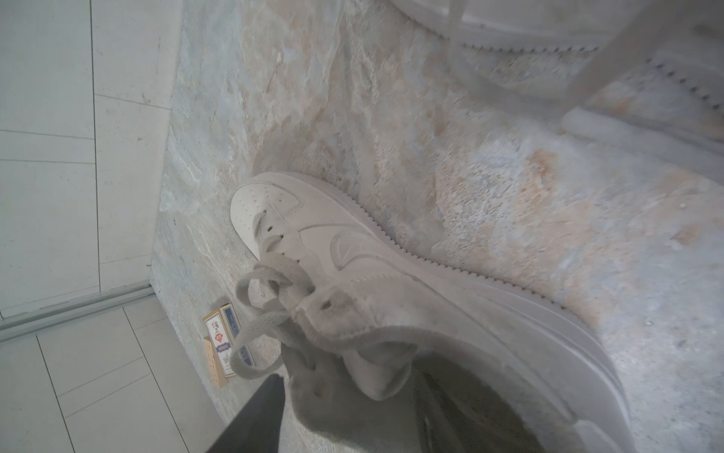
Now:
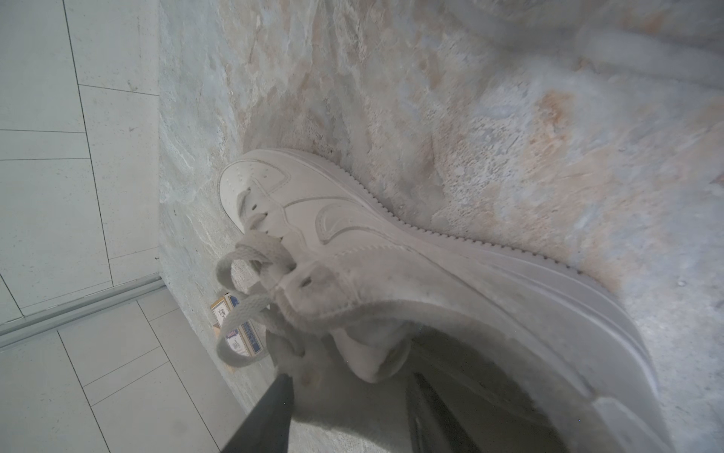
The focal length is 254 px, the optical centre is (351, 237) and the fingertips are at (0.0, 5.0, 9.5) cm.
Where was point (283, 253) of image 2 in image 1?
[303, 277]
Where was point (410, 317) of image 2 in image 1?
[418, 342]
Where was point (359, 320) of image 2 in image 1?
[374, 342]
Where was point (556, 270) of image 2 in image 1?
[542, 304]
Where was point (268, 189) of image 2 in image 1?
[283, 213]
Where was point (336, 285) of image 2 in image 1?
[355, 310]
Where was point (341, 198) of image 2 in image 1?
[351, 226]
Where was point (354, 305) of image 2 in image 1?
[371, 329]
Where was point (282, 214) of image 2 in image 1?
[297, 237]
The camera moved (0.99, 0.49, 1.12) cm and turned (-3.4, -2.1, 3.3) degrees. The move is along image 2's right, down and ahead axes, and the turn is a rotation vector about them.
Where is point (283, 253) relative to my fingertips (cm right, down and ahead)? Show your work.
Match in image 1: (303, 277)
Lens distortion: small
With the camera's turn undone = (303, 277) rotated by (3.4, 2.1, -3.3) degrees = (315, 264)
Parallax in x = 315 − 283 = 32 px
Pixels from centre = 315 − 351 = -36 px
Depth = (focal length × move right − pixels from centre × move ahead) ÷ parallax = (254 × 0.99 − (-36) × 1.12) ÷ 32 = (251.46 − (-40.32)) ÷ 32 = 291.78 ÷ 32 = 9.1 cm
Right of the camera = (x − centre x) × depth ÷ focal length = (283 − 351) × 9.1 ÷ 254 = -2.4 cm
Down from the camera = (y − centre y) × depth ÷ focal length = (253 − 237) × 9.1 ÷ 254 = 0.6 cm
From the fingertips = (right, down, depth) − fingertips = (-2.4, 0.6, 9.1) − (0.0, 5.0, 9.5) = (-2.4, -4.4, -0.4) cm
Between the fingers? no
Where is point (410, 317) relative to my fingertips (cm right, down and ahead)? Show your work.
Match in image 1: (418, 342)
Lens distortion: small
With the camera's turn undone = (418, 342) rotated by (3.4, 2.1, -3.3) degrees = (432, 322)
Parallax in x = 432 − 410 = 22 px
Pixels from centre = 432 − 351 = 81 px
Depth = (focal length × move right − pixels from centre × move ahead) ÷ parallax = (254 × 0.99 − 81 × 1.12) ÷ 22 = (251.46 − 90.72) ÷ 22 = 160.74 ÷ 22 = 7.3 cm
Right of the camera ≈ 1.7 cm
Down from the camera ≈ 2.1 cm
From the fingertips = (right, down, depth) − fingertips = (1.7, 2.1, 7.3) − (0.0, 5.0, 9.5) = (1.7, -2.9, -2.2) cm
Between the fingers? no
